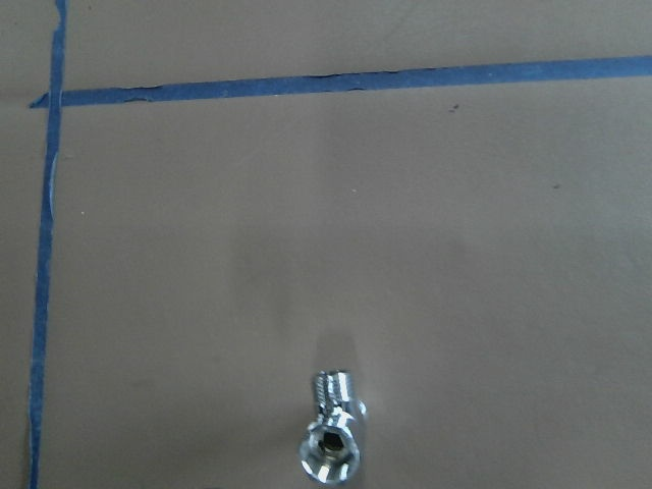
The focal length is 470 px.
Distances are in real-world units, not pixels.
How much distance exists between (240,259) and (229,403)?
81mm

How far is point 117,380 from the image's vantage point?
0.275 m

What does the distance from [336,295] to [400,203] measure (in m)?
0.061

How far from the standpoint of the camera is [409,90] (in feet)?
0.843

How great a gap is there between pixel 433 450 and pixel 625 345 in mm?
108

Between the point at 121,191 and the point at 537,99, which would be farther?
the point at 121,191

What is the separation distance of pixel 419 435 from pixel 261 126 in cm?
18.9

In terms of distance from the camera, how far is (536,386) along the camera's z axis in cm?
23.6

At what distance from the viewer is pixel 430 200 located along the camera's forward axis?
0.823 feet

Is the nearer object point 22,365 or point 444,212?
point 444,212

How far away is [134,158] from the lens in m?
0.283

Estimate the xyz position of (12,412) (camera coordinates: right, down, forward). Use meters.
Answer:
(-0.192, 0.103, 0.285)

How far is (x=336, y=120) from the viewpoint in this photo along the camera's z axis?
0.263 meters

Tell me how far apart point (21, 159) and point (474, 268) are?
0.924ft

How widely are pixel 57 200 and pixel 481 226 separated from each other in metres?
0.251

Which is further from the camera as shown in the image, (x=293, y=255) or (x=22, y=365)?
(x=22, y=365)

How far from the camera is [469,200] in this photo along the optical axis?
247 millimetres

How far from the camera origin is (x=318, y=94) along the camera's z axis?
0.266 meters

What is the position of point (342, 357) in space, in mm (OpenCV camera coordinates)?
(8, 61, 253)

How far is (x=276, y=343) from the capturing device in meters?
0.260

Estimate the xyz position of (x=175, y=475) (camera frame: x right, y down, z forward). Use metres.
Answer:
(-0.085, 0.131, 0.265)
